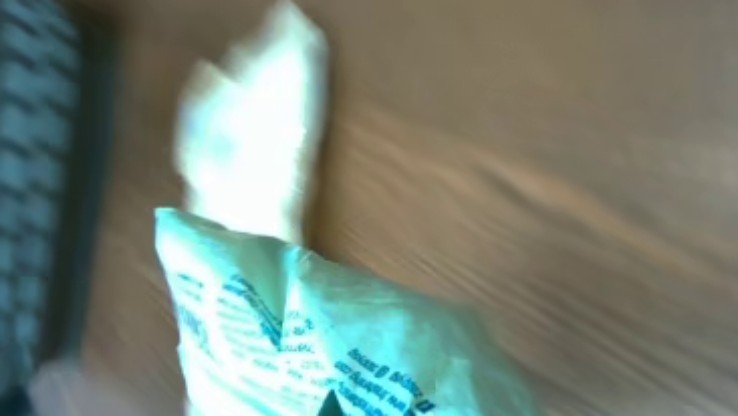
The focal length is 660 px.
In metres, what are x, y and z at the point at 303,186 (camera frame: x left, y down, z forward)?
(0.032, -0.011, 0.337)

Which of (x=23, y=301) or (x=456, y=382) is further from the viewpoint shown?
(x=23, y=301)

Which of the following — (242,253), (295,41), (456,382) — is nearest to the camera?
(456,382)

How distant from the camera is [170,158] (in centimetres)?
49.2

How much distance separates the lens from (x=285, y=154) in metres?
0.338

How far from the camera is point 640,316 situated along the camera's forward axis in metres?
0.219

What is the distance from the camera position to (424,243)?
29.7cm

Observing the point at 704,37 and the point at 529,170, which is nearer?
the point at 704,37

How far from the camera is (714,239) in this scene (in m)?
0.199

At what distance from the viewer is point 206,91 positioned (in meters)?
0.447

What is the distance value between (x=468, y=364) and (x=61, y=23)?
53.0 cm

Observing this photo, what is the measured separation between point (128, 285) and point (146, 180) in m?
0.091

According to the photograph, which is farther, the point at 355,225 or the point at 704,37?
the point at 355,225

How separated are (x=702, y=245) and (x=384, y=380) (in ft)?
0.512

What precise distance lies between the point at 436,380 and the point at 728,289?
0.151 meters

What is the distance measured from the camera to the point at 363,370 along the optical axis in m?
0.092

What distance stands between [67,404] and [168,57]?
1.214 ft

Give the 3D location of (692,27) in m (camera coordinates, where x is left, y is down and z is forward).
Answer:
(-0.106, -0.059, 0.203)

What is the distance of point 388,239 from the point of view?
1.031 ft

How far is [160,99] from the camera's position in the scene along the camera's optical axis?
50.4 cm

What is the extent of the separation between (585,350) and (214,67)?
31.2 centimetres

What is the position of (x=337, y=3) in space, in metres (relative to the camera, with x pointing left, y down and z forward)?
(0.016, -0.108, 0.344)

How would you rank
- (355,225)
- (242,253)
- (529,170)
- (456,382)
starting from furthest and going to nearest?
(355,225) > (529,170) > (242,253) > (456,382)
